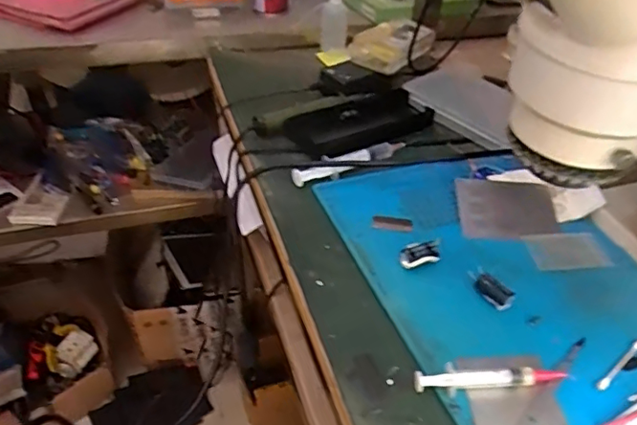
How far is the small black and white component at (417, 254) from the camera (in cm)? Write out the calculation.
Edge pixels: (399, 260), (439, 249)
Real span ≈ 3.7 cm
Span in pixels = √((439 − 399)² + (260 − 249)²) = 41 px
Focal length ≈ 560 px
Depth = focal length × real span / span in pixels = 560 × 3.7 / 41 = 50.5 cm
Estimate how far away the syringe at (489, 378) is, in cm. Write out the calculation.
Edge pixels: (413, 383), (567, 375)
Real span ≈ 11.5 cm
Span in pixels = √((567 − 413)² + (383 − 375)²) = 154 px
Depth = focal length × real span / span in pixels = 560 × 11.5 / 154 = 41.8 cm
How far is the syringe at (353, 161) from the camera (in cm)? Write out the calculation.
Edge pixels: (291, 177), (403, 147)
Real span ≈ 12.5 cm
Span in pixels = √((403 − 291)² + (177 − 147)²) = 116 px
Depth = focal length × real span / span in pixels = 560 × 12.5 / 116 = 60.3 cm
